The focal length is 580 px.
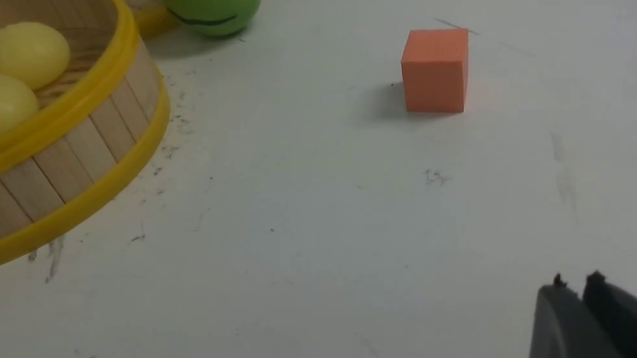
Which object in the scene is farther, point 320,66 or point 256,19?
point 256,19

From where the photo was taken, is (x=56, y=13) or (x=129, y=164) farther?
(x=56, y=13)

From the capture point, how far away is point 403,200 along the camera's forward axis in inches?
11.76

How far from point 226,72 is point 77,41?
11.3 centimetres

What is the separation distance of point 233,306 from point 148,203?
0.317 ft

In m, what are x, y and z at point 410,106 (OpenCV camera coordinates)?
(0.055, -0.043, 0.346)

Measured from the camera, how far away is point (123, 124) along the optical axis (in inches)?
13.40

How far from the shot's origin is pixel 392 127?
342 mm

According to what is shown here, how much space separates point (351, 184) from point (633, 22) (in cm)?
21.8

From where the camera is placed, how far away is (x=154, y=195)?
1.117ft

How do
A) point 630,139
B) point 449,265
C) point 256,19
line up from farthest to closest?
point 256,19, point 630,139, point 449,265

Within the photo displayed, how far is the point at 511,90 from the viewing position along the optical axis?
1.131 ft

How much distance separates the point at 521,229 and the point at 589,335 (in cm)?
19.7

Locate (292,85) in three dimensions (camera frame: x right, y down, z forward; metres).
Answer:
(-0.017, -0.063, 0.395)

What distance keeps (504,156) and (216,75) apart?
0.707ft

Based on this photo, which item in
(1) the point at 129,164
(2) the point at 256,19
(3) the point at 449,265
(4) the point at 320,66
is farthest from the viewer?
(2) the point at 256,19

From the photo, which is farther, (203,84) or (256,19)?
(256,19)

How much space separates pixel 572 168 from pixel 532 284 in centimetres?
7.7

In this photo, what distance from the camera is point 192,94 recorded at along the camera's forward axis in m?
0.409

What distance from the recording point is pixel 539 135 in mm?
314

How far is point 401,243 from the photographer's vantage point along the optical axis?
278mm

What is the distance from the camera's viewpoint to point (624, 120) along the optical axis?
309 mm

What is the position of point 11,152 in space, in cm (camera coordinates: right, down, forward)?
(-14.9, -1.3, 29.5)
